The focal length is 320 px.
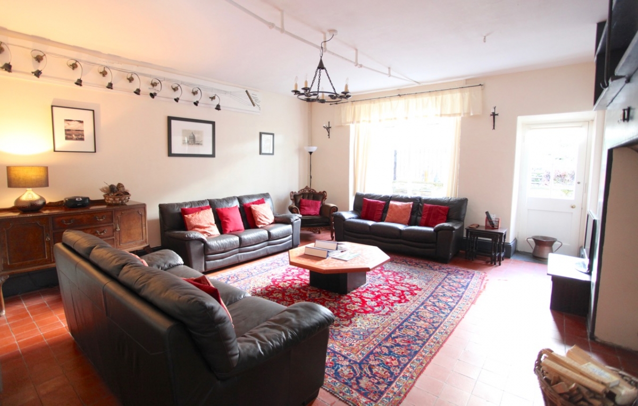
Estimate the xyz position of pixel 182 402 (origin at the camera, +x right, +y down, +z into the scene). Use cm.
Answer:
(-56, 82, 133)

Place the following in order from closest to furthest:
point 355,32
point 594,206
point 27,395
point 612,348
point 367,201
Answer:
point 27,395 → point 612,348 → point 355,32 → point 594,206 → point 367,201

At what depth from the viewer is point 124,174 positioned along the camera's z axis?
425cm

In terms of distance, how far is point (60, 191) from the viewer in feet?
12.2

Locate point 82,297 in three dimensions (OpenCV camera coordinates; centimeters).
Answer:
(-152, 61, 207)

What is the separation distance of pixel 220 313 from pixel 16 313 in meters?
2.99

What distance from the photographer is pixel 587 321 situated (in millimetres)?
2840

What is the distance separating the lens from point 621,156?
240 cm

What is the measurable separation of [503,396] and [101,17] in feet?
14.0

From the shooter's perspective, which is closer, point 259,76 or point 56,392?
point 56,392

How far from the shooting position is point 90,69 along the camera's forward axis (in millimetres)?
3836

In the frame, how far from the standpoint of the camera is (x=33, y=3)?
8.58 ft

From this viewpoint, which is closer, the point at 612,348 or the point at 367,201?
the point at 612,348

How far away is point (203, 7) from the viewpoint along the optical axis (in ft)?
8.79

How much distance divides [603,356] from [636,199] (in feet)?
3.89

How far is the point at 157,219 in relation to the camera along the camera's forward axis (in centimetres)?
463

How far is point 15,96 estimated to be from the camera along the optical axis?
338 centimetres

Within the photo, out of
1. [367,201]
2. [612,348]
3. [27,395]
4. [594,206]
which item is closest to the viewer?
[27,395]

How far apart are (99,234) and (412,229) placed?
3959 mm

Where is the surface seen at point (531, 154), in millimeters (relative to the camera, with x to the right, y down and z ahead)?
(3262, -751, 4953)

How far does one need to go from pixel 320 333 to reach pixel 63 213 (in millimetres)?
3019

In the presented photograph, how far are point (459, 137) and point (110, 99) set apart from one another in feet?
16.5

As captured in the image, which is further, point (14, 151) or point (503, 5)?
point (14, 151)
